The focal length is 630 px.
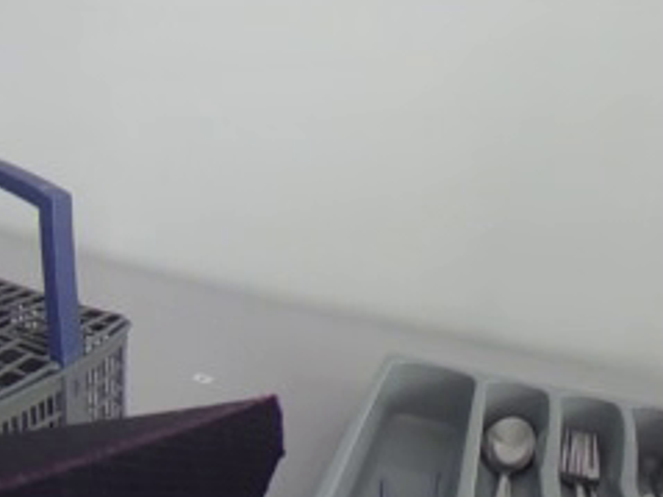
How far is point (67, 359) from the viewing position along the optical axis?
321mm

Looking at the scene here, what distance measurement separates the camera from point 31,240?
3.107ft

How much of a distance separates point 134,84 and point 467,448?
27.26 inches

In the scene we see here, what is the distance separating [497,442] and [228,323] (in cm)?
36.7

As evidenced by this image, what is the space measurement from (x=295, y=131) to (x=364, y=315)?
0.257 metres

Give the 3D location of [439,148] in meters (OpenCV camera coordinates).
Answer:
(0.133, -0.125, 0.775)

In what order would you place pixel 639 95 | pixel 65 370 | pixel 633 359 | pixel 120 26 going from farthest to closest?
pixel 120 26 → pixel 633 359 → pixel 639 95 → pixel 65 370

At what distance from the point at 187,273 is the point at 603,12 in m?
0.659

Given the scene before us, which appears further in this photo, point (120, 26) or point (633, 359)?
point (120, 26)

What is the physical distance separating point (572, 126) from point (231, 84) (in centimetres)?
44.9

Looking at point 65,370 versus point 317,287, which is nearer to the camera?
point 65,370

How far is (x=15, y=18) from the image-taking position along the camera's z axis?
89.8 cm

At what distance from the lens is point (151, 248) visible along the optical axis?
0.897 meters

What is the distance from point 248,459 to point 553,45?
0.741 meters

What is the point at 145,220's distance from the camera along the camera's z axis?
89.2 cm

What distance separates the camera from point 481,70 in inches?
29.31

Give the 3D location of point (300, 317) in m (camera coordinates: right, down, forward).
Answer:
(-0.040, 0.087, 0.799)

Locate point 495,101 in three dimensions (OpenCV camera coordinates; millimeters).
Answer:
(198, -183, 748)

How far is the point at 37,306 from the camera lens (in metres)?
0.379

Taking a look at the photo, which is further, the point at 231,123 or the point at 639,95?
the point at 231,123

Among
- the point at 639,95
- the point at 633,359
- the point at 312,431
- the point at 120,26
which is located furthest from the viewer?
the point at 120,26

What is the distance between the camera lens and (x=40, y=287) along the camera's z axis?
0.751m

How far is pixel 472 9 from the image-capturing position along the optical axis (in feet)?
2.406
